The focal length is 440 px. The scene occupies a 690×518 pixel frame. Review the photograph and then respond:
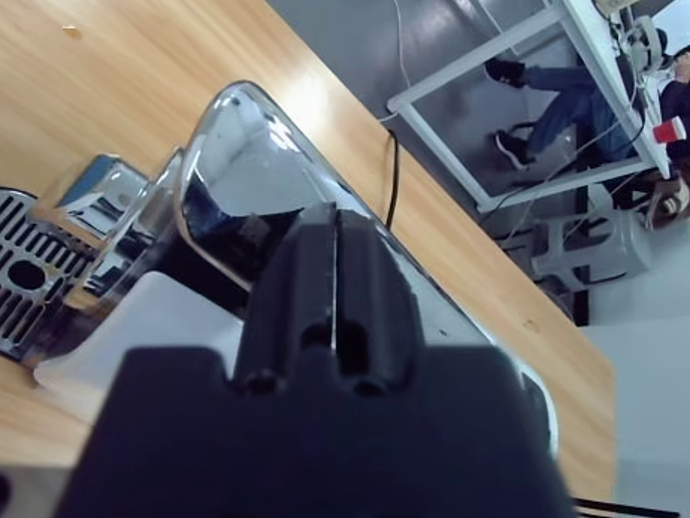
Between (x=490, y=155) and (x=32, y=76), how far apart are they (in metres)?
2.401

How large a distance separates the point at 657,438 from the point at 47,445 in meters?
2.451

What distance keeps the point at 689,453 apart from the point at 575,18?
1798mm

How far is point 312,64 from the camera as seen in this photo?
482 millimetres

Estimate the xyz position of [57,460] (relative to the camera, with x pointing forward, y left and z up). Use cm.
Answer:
(25.5, 17.1, -12.0)

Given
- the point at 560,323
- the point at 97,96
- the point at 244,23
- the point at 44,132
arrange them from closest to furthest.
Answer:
the point at 44,132 < the point at 97,96 < the point at 244,23 < the point at 560,323

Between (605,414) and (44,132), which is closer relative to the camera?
(44,132)

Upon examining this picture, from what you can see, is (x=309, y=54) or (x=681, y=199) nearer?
(x=309, y=54)

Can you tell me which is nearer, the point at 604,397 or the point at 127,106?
the point at 127,106

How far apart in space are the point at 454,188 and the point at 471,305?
162.0 centimetres

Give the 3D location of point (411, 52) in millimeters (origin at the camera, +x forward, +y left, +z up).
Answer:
(2142, -321, 999)

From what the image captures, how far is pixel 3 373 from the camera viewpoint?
244mm

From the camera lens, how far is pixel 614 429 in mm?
842

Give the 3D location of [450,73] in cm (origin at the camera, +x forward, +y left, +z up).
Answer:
(170.9, -40.2, 71.1)

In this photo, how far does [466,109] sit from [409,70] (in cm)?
42.5

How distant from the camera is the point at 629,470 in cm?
204.0

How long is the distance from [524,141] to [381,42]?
995 mm

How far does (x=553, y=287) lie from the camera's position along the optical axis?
2527 millimetres

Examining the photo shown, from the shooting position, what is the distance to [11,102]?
0.270m

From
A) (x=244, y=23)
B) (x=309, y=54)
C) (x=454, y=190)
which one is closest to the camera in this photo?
(x=244, y=23)

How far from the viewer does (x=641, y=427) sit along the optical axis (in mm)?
2101

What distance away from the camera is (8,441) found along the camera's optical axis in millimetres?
240

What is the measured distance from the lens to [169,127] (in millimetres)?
347
